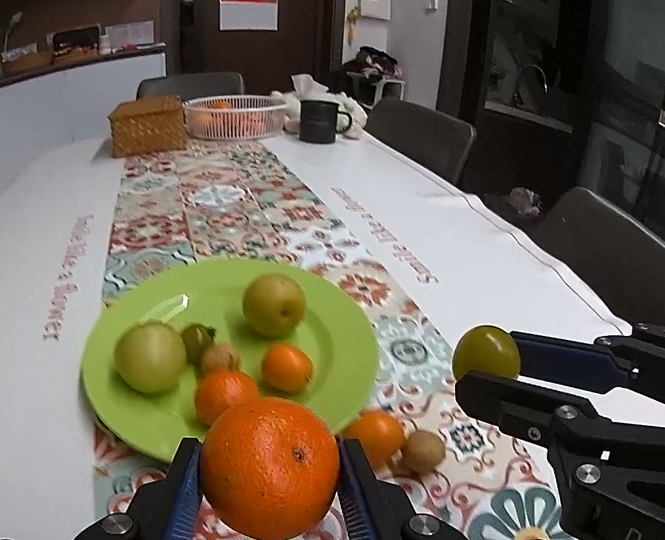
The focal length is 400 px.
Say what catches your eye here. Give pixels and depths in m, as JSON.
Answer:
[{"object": "white basket", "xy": [235, 116], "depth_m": 0.843}, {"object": "wicker box", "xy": [148, 128], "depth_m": 0.741}, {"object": "black mug", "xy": [319, 121], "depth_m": 0.858}, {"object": "green plate", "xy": [341, 348], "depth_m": 0.299}, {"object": "brown kiwi", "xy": [426, 451], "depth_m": 0.217}]

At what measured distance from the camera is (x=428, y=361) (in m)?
0.32

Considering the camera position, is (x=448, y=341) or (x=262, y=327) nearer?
(x=262, y=327)

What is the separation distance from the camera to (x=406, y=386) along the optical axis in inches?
11.50

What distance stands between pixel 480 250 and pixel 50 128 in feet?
6.07

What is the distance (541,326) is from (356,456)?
0.36 m

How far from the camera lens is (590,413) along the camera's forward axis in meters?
0.10

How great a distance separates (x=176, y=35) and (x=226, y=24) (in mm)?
304

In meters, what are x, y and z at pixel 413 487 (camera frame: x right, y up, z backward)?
(0.054, -0.129, -0.218)

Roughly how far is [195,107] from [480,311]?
85.6cm

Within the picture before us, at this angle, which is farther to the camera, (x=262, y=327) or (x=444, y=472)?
(x=262, y=327)

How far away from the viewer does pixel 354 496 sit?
0.09 m

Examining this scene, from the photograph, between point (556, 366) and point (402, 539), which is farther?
point (556, 366)

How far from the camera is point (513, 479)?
22.9 centimetres

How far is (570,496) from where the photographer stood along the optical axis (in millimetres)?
78

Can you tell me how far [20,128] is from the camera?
1373 millimetres

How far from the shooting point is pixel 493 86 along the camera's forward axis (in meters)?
2.43

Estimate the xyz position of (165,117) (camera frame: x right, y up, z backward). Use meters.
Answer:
(-0.326, 0.329, -0.746)
